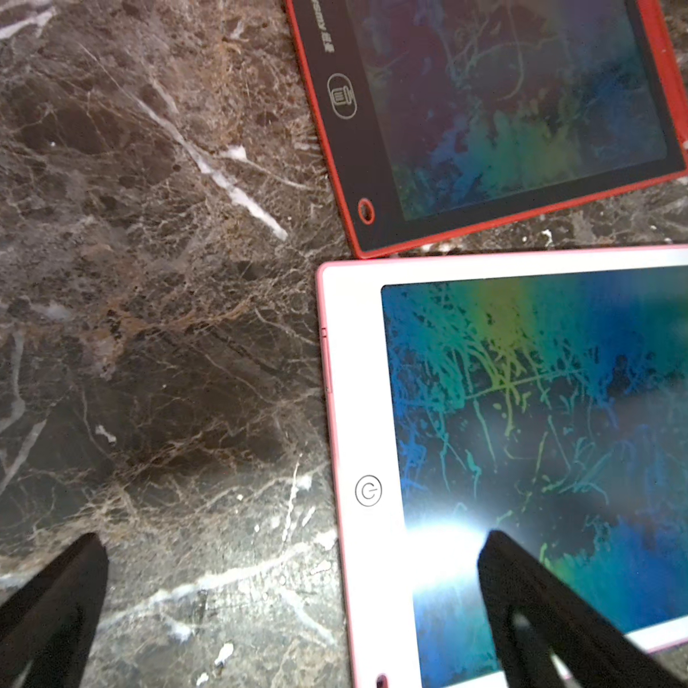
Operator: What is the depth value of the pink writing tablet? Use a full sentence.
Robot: Looking through the camera, the pink writing tablet is about 187 millimetres away.
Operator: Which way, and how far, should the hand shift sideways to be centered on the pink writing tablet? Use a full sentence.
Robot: Seen from the wrist camera, the pink writing tablet is offset from the fingertips by 133 millimetres right.
